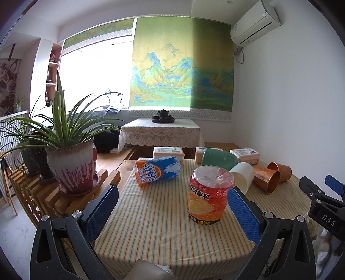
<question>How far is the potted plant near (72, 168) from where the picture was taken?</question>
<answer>24.6 cm</answer>
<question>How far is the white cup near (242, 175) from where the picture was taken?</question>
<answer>27.8 cm</answer>
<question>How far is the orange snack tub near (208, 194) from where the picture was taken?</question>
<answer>20.1 cm</answer>
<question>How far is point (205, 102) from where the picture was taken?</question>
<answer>170.9 cm</answer>
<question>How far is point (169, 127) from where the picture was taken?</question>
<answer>112.5 cm</answer>
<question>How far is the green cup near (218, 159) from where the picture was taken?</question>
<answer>39.7 cm</answer>
